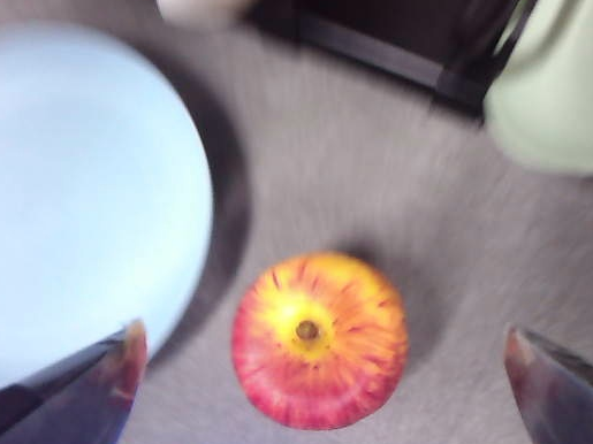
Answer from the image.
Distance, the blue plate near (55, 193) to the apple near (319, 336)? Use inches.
7.0 inches
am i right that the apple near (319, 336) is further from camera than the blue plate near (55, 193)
Nope
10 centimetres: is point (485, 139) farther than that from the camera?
Yep
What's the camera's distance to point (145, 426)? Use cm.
Looks like 9.6 centimetres.
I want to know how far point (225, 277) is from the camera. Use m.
Close to 0.267 metres.
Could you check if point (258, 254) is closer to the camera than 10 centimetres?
Nope
